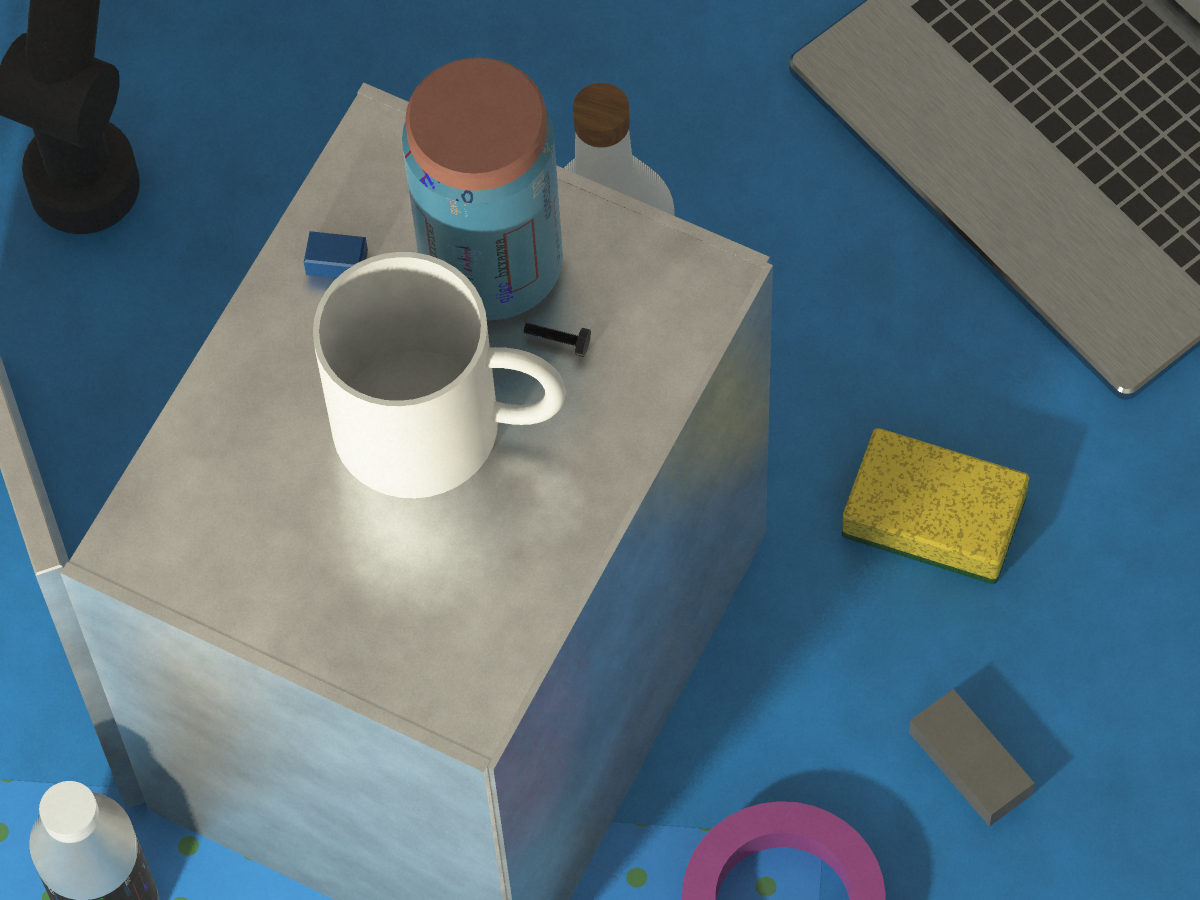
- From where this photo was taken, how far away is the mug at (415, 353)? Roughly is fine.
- approx. 2.0 m
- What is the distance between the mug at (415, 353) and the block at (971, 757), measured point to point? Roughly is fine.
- approx. 0.4 m
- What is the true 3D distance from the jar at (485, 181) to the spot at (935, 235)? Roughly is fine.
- approx. 0.6 m
